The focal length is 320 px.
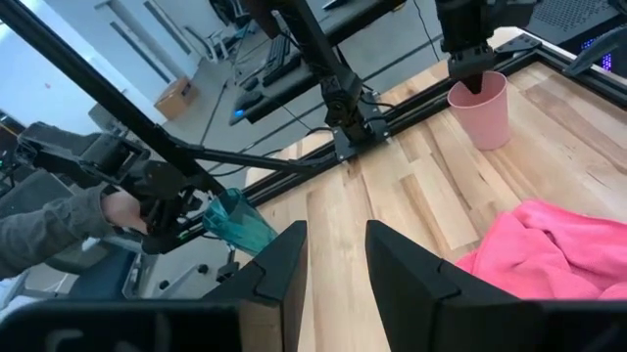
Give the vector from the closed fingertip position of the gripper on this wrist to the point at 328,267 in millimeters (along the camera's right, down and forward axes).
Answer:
(20, 135, 442)

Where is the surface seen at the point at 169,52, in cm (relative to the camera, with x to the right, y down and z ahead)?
(-231.9, -208.4, 517.7)

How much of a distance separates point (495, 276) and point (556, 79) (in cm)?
40.0

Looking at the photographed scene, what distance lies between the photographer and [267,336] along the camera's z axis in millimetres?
49

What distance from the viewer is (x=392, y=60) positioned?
254.8 centimetres

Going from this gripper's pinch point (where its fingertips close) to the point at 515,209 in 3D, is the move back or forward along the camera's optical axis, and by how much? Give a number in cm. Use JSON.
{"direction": "forward", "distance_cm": 31.0}

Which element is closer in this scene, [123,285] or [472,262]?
[472,262]

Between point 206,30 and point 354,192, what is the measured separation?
559.3 centimetres

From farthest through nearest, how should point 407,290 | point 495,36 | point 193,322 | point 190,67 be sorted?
point 190,67 > point 495,36 > point 407,290 > point 193,322

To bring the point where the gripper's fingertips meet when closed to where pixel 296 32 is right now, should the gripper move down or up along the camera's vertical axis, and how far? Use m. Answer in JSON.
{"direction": "up", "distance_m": 0.268}

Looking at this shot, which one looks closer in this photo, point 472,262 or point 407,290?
point 407,290

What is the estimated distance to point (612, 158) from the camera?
415 mm

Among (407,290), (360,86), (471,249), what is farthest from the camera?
(360,86)

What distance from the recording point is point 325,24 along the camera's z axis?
0.999m

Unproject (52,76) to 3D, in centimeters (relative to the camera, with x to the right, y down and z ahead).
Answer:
(-318.1, -126.0, 386.0)

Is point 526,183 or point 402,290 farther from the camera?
point 526,183

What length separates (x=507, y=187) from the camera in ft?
1.535

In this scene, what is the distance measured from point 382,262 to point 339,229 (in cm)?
51.5

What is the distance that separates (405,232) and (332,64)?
32.6cm

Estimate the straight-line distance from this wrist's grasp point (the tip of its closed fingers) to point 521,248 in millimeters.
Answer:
362

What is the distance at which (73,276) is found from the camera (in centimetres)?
203.1

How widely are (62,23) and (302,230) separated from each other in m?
5.622

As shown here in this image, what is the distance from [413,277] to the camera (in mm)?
69

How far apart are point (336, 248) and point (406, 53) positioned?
2.356m

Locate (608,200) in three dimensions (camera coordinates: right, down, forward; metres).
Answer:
(0.365, 0.027, 0.385)

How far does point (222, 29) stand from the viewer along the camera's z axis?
5.299 m

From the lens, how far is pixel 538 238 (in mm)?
371
